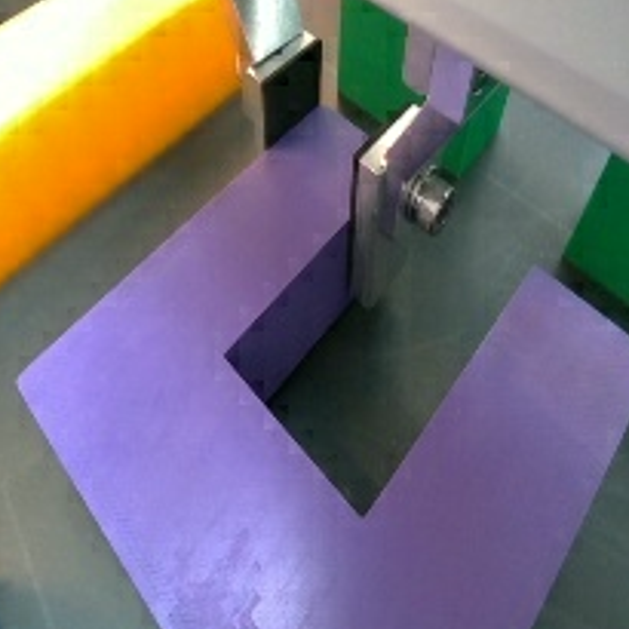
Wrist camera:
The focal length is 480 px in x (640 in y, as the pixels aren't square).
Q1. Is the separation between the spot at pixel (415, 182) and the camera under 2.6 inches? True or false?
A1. False

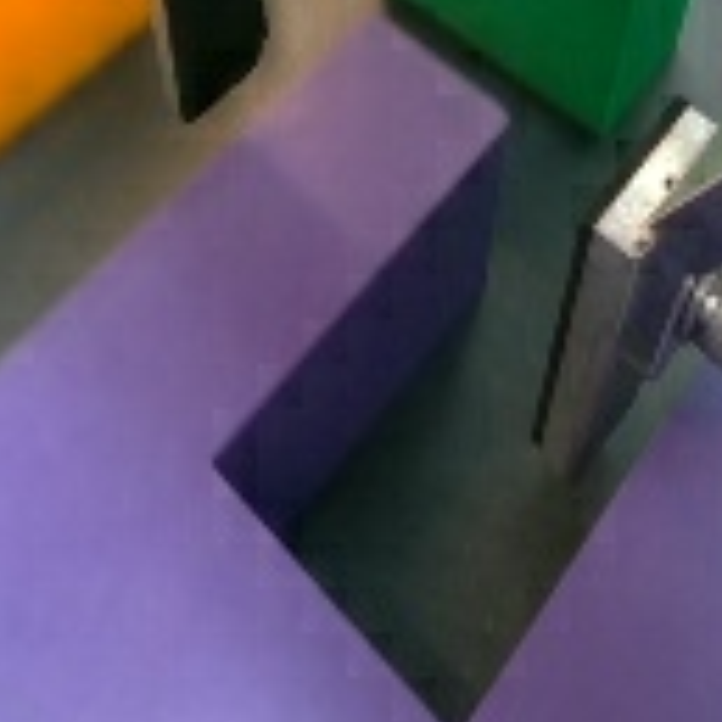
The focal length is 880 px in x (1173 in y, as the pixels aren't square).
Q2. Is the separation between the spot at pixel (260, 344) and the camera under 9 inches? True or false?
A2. True

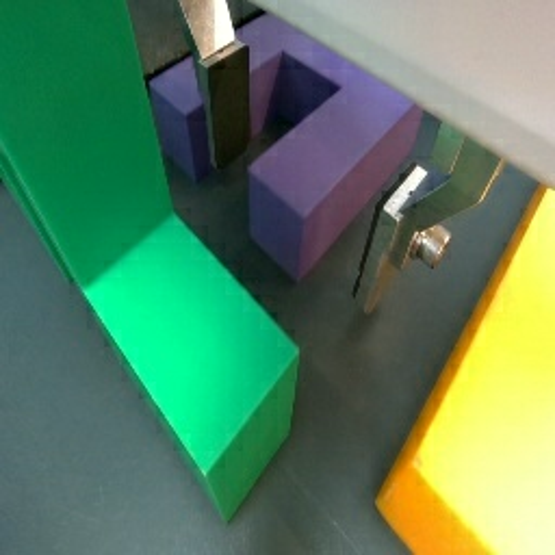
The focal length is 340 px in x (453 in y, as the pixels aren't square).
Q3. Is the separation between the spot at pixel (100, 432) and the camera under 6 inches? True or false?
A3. True

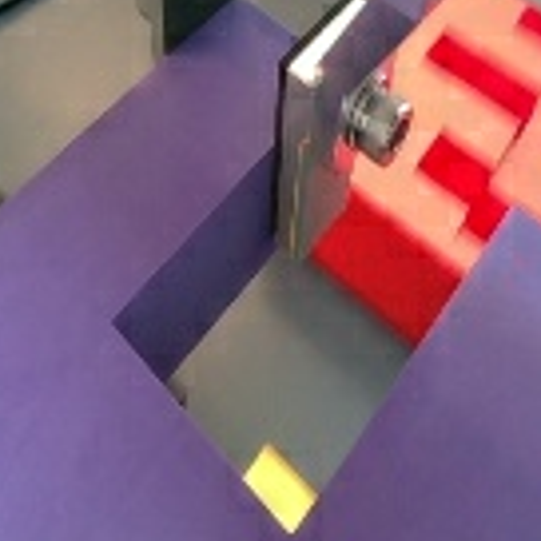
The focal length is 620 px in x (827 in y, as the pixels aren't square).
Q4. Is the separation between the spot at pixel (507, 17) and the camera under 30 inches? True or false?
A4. True

